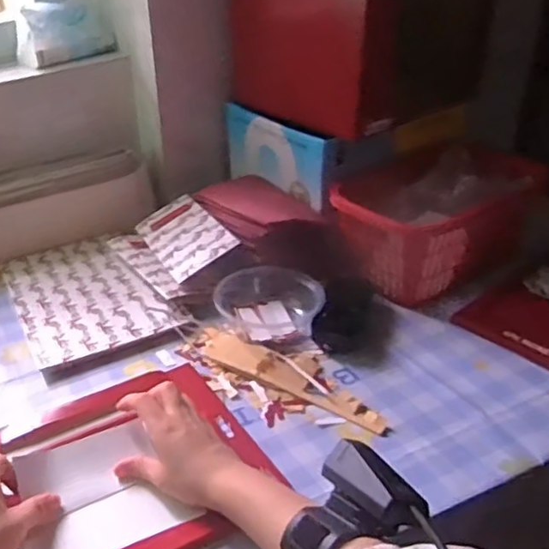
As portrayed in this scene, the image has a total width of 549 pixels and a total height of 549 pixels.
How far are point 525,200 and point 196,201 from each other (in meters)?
0.394

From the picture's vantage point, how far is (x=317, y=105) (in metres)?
0.820

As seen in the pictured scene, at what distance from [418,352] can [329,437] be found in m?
0.156

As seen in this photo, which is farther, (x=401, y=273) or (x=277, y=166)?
(x=277, y=166)

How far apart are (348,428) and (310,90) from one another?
44.4 centimetres

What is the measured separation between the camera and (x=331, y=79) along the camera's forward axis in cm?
78.7

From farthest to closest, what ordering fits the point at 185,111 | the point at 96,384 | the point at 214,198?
the point at 185,111, the point at 214,198, the point at 96,384

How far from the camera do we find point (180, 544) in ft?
1.549

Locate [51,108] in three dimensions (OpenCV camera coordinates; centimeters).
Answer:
(-46.9, -34.7, 123.6)

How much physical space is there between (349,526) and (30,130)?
1109 mm

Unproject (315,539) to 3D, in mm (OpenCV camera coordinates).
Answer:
(21, 164, 394)

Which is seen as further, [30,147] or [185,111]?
[30,147]

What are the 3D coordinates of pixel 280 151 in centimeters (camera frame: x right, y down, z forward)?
(0.0, -15.5, 80.6)

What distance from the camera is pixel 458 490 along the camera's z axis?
525 millimetres

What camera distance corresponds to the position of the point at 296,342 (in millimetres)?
676

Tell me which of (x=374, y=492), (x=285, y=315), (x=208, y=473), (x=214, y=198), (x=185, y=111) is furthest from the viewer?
(x=185, y=111)

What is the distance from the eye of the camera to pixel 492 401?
2.002ft

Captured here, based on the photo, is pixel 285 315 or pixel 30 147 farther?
pixel 30 147

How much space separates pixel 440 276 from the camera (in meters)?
0.730

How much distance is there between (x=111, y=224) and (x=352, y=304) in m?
0.404

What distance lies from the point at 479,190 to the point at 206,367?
35.1cm

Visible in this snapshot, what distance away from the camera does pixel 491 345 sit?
67.5 cm

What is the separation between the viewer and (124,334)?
2.200 feet
